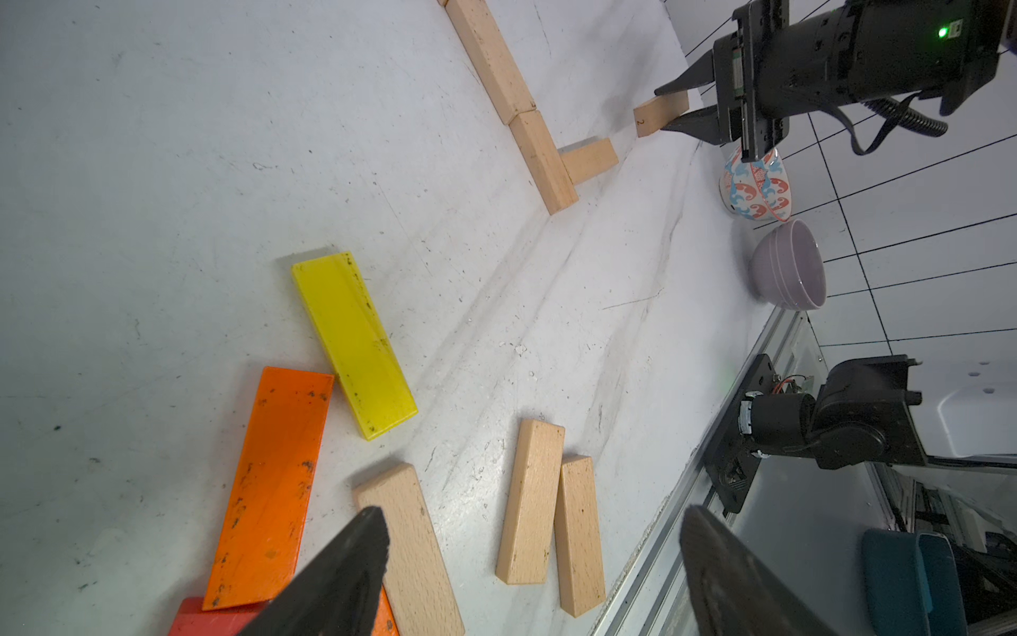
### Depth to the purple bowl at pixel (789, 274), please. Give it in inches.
17.4 inches

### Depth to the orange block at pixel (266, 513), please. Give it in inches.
5.9 inches

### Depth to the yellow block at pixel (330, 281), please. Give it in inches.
7.1 inches

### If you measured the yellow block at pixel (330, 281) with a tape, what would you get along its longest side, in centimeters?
8.8 centimeters

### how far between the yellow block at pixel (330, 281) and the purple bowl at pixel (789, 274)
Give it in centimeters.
49.9 centimeters

